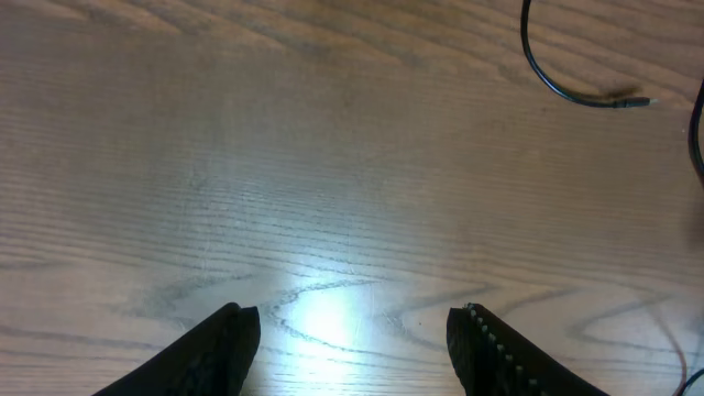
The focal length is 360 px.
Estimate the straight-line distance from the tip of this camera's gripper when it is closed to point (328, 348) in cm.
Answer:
25.4

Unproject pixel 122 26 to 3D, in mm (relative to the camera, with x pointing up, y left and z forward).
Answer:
(118, 160, 243)

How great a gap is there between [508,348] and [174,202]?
269mm

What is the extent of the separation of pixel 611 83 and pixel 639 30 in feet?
0.15

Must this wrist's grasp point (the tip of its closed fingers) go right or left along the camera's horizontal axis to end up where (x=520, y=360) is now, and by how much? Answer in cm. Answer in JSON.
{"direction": "right", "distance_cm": 3.2}

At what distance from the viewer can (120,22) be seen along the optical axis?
24.3 cm

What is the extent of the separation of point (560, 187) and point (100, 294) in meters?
0.40

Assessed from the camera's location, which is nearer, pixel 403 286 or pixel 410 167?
pixel 410 167

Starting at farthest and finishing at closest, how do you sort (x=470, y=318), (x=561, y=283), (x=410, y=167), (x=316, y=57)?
(x=561, y=283) > (x=410, y=167) > (x=316, y=57) > (x=470, y=318)

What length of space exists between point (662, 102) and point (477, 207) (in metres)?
0.19

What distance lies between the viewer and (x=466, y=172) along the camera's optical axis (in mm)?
302

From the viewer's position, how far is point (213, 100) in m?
0.26

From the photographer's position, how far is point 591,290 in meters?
0.35

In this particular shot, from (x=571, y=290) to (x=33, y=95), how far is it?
18.68 inches

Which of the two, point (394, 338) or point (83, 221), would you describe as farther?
point (394, 338)

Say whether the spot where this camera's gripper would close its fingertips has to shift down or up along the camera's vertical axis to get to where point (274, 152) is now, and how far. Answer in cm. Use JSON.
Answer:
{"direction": "up", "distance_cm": 6.9}

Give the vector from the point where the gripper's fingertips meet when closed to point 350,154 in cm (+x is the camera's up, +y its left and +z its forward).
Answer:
(6.9, 0.2, 19.0)

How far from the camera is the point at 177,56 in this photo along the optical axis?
0.25 metres

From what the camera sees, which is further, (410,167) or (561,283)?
(561,283)

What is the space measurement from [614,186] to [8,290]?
1.695ft

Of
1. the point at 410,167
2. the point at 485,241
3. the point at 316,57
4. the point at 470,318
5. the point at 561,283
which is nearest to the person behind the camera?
the point at 470,318

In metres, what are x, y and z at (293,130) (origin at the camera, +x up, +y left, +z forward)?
(0.052, 0.047, 0.275)

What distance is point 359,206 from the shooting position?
0.974ft

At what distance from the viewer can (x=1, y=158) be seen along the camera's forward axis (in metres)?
0.25

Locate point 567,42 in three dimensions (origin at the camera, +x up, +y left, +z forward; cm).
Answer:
(12.6, -17.1, 28.5)

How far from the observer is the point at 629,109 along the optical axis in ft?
1.01

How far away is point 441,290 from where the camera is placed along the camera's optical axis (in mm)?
326
